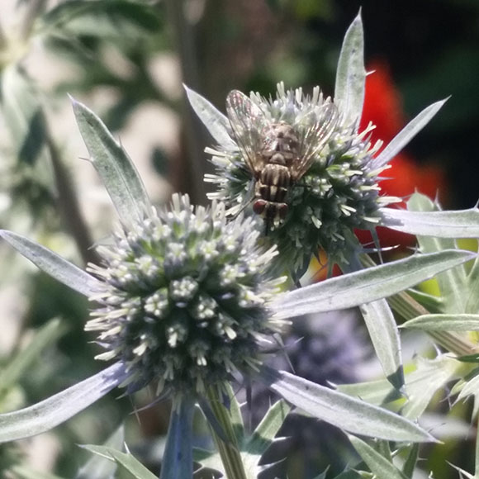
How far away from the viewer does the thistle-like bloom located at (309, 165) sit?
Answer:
11.2 centimetres
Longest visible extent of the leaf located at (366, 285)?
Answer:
1.6 centimetres
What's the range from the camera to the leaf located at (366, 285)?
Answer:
9.9 centimetres
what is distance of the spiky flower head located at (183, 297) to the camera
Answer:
10.2 centimetres
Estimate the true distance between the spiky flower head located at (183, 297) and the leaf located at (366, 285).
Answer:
1.5 centimetres
